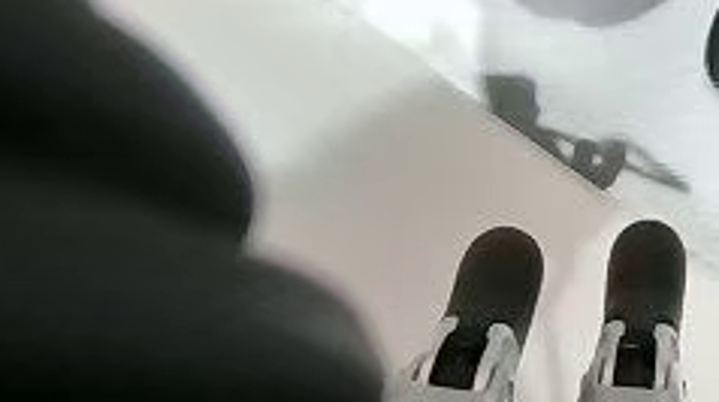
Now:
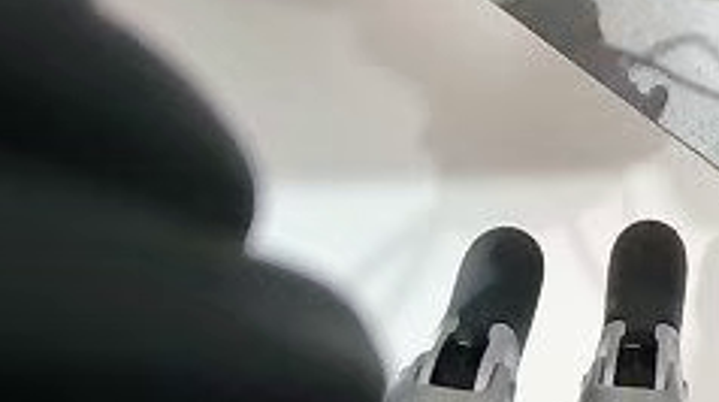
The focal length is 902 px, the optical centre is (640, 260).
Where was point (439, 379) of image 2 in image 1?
on the gripper
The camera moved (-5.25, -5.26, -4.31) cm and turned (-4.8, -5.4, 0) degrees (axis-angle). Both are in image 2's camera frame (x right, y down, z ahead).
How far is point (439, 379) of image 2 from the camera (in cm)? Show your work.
Same point in image 1: it moves with the camera, so can't triangulate
Estimated depth ≈ 10.6 cm
